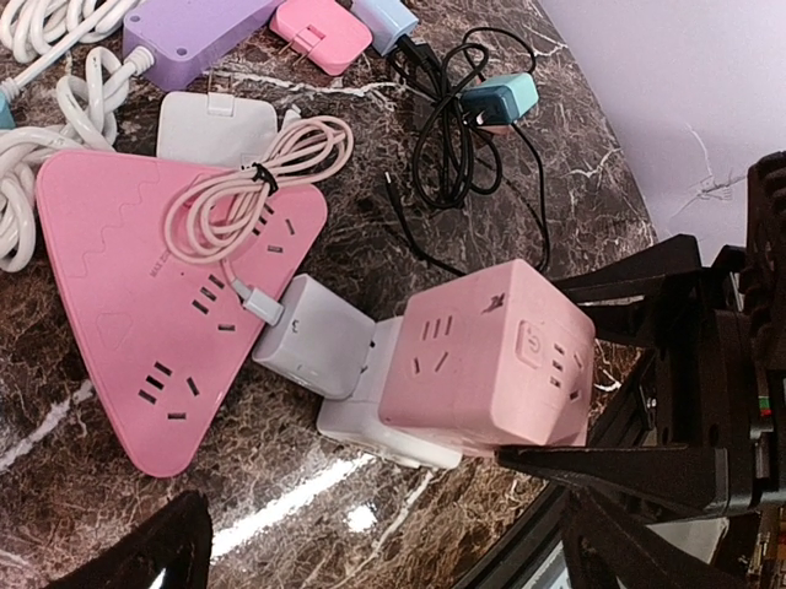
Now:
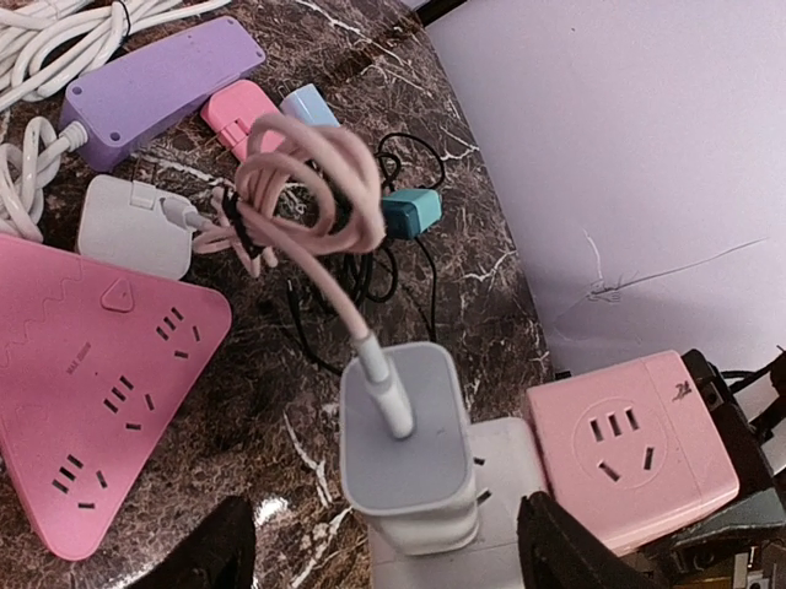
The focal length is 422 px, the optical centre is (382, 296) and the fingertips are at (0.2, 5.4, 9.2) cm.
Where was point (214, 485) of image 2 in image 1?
[322, 392]
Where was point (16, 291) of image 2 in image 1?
[90, 200]
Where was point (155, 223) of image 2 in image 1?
[236, 128]
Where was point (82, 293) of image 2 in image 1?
[161, 195]
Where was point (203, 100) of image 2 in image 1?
[269, 12]
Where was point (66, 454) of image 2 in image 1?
[153, 361]
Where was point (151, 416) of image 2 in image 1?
[246, 316]
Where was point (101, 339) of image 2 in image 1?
[185, 238]
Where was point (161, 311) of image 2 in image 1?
[249, 205]
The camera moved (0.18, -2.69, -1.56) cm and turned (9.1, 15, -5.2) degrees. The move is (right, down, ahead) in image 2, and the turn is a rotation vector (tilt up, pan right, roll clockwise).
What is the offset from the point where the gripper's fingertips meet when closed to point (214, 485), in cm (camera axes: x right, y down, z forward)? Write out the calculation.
Match in image 1: (322, 392)
Lens distortion: too large to triangulate
Estimated depth ≈ 20.4 cm
Right of the camera ≈ -9.2 cm
Down from the camera ≈ 10.4 cm
Offset = (right, down, depth) - fingertips = (-9.2, 10.4, 20.4) - (0.2, 5.4, 9.2) = (-9.4, 5.0, 11.2) cm
Between the fingers? no
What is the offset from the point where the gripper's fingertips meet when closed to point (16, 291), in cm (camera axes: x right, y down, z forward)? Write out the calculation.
Match in image 1: (90, 200)
Lens distortion: too large to triangulate
Estimated depth ≈ 11.8 cm
Right of the camera ≈ -13.9 cm
Down from the camera ≈ -0.2 cm
Offset = (right, down, depth) - fingertips = (-13.9, -0.2, 11.8) - (0.2, 5.4, 9.2) = (-14.1, -5.6, 2.6) cm
Between the fingers? no
